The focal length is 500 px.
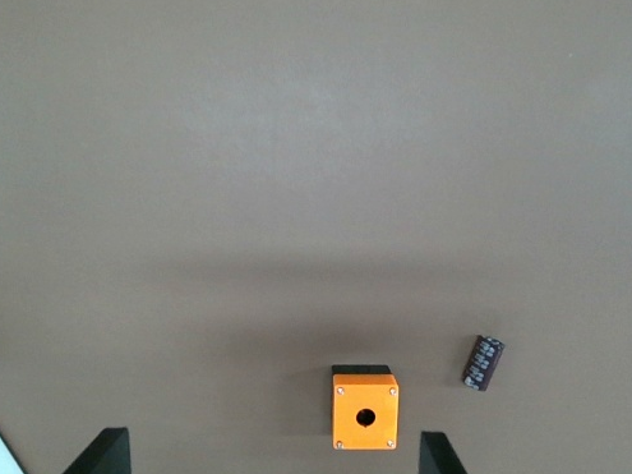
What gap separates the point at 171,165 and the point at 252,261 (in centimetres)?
14.3

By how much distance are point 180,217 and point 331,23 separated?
0.904 feet

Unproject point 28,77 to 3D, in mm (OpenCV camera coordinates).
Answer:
(-320, -177, 553)

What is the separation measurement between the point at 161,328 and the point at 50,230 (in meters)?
0.172

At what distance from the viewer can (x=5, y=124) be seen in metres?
0.559

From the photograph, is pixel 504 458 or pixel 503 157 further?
pixel 504 458

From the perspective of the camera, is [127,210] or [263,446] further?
[263,446]

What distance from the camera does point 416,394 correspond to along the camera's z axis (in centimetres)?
60.9

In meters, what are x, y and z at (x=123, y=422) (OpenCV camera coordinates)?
(-0.242, 0.232, 0.603)

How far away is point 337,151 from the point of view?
572 millimetres

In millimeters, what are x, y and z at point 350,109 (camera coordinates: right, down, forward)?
(39, -144, 567)

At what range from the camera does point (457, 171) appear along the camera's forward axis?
0.578m

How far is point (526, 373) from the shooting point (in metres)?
0.610

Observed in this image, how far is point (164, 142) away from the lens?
565 mm

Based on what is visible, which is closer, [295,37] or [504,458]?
[295,37]

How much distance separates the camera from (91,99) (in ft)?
1.831

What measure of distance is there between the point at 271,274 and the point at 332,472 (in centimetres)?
27.0

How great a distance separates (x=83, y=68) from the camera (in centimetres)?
55.4

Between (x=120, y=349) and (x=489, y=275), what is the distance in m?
0.456

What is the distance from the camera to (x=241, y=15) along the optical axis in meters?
0.552

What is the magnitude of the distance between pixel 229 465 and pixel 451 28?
58.7 cm
